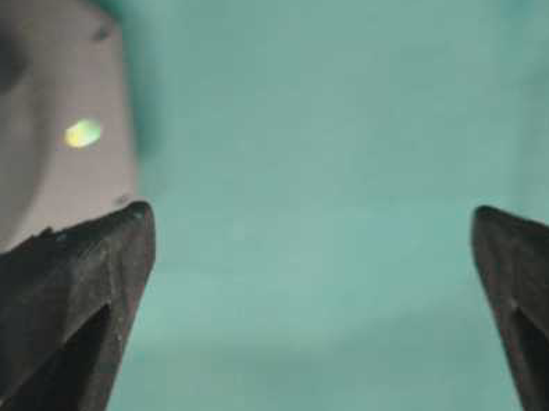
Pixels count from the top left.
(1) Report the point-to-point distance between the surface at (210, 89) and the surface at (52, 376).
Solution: 27.4 centimeters
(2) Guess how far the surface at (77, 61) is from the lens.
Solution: 37.8 centimeters
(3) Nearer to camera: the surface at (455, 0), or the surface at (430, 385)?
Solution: the surface at (455, 0)
